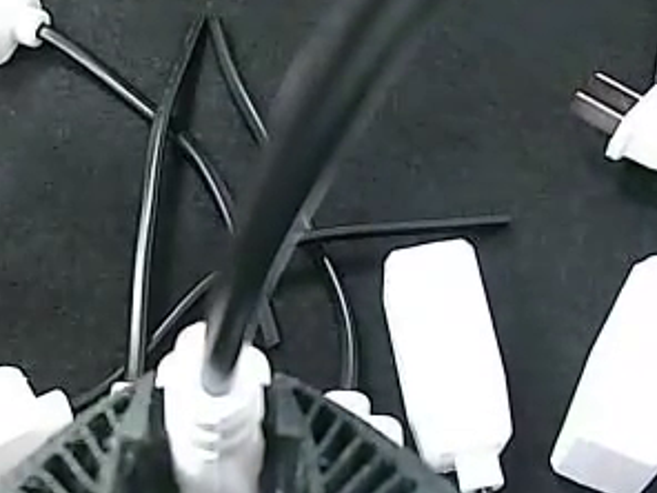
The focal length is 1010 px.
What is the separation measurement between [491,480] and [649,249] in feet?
0.270

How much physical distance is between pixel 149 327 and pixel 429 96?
0.340 ft

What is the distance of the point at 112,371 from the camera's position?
0.252 metres

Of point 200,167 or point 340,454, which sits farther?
point 200,167

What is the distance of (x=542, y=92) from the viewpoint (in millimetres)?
290

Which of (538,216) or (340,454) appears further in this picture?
(538,216)

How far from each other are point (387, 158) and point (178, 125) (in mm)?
61

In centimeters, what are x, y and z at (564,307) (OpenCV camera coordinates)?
(5.9, 1.5, 25.6)

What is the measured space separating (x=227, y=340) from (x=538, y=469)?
0.146 meters

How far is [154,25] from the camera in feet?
1.016

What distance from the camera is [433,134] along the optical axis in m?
0.285

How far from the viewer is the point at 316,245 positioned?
0.266m

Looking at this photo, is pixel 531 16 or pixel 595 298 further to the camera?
pixel 531 16

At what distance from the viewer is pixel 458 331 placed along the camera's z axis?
225 millimetres

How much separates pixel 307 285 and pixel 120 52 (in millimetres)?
99

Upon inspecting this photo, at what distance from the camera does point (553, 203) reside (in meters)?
0.272

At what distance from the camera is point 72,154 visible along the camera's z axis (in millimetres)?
287

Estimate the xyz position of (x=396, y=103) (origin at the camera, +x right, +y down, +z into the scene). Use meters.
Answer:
(0.019, -0.041, 0.291)

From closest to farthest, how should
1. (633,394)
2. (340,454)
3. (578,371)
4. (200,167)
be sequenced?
(340,454), (633,394), (578,371), (200,167)

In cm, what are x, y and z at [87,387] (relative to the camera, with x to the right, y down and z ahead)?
(-6.0, 3.5, 25.0)

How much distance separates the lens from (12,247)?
0.892 feet

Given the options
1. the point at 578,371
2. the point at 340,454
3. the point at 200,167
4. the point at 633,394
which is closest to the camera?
the point at 340,454

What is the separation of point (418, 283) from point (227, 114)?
9.0cm
